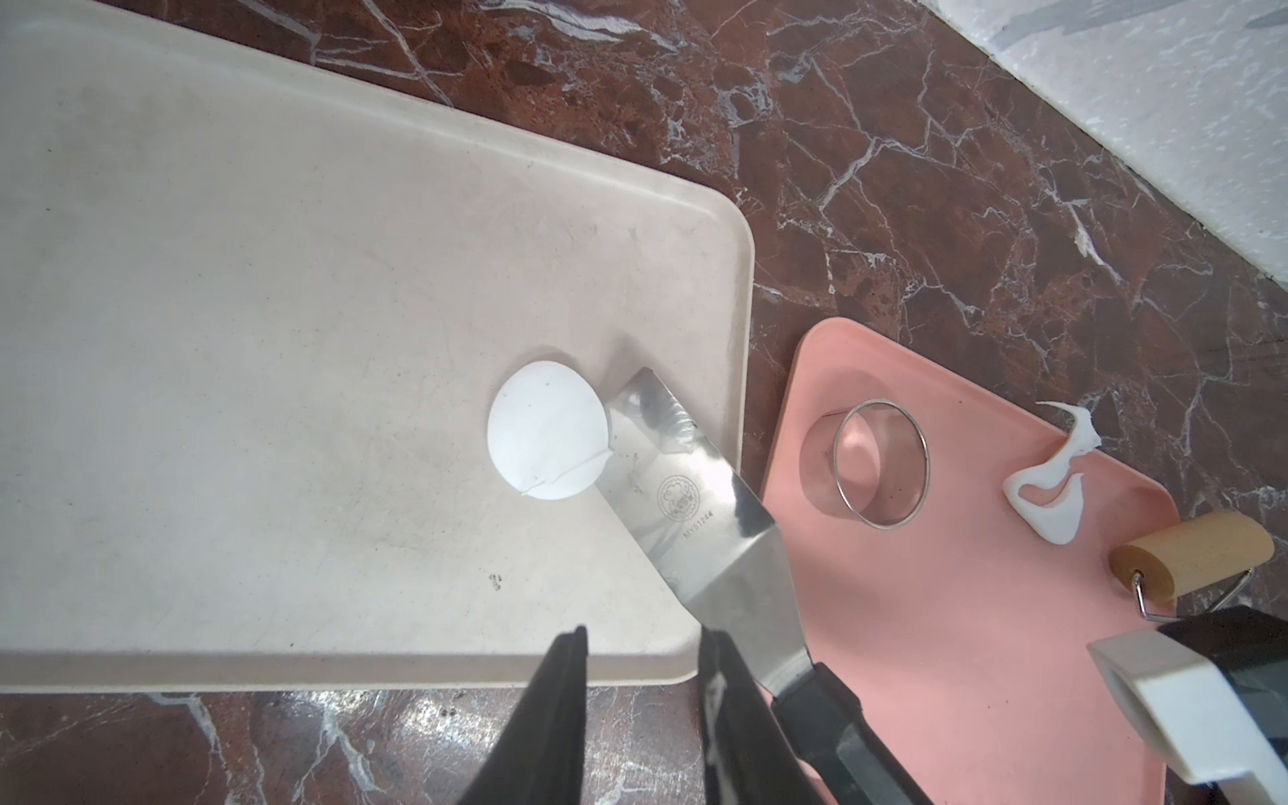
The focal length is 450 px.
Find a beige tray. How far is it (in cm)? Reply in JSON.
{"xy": [279, 279], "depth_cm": 21.7}
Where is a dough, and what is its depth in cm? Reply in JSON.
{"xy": [1054, 521], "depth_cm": 33.8}
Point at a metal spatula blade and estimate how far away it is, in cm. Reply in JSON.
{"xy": [687, 488], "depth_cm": 21.4}
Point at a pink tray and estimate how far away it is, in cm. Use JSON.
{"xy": [977, 663], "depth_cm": 31.1}
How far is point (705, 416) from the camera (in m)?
0.273
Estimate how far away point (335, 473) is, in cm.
21.5
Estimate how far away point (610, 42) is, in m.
0.287
